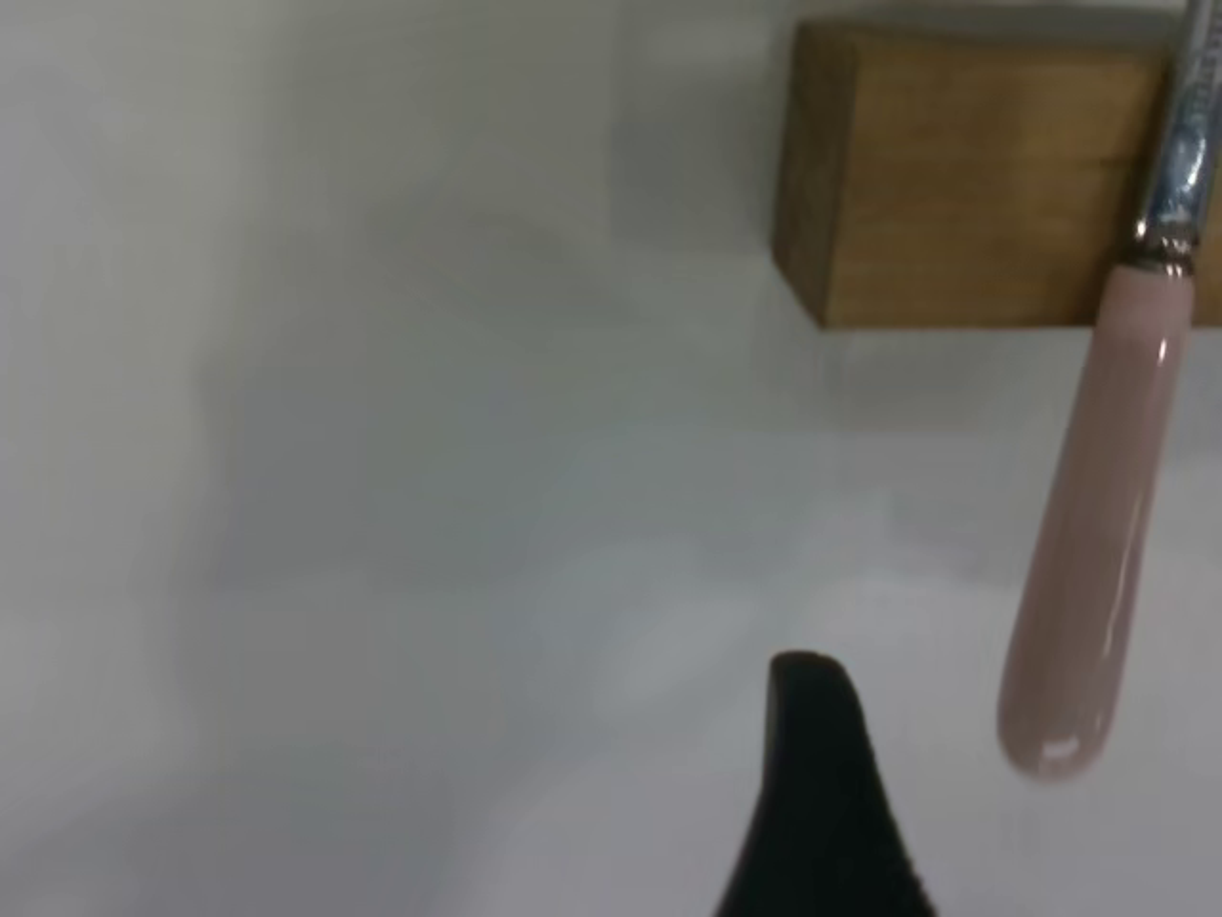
(1) What's the range from the camera to the pinkish handle, in centimeters? Say it as you would aloud.
Solution: thirteen centimetres
(2) Need to know how long the pinkish handle is before moving on. Answer in centimeters. Say it as you would aloud.
Solution: six centimetres
